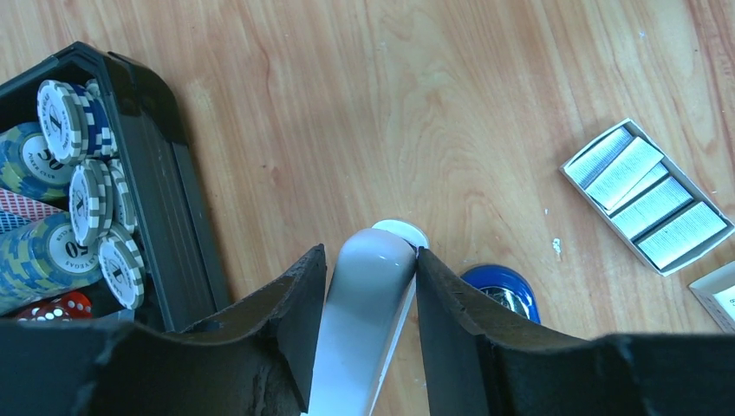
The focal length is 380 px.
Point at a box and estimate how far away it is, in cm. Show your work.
Position in the image: (698, 251)
Opposite edges: (592, 140), (700, 256)
Apparent size = sqrt((700 - 592)**2 + (256 - 140)**2) = 158 px
Actual size ~ 5.7 cm
Depth = focal length * actual size / apparent size = 380 * 5.7 / 158 = 13.7 cm
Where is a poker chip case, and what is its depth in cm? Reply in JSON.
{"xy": [187, 295], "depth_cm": 17.7}
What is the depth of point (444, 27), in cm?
16.9
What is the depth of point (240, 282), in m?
0.209
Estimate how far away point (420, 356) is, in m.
0.183
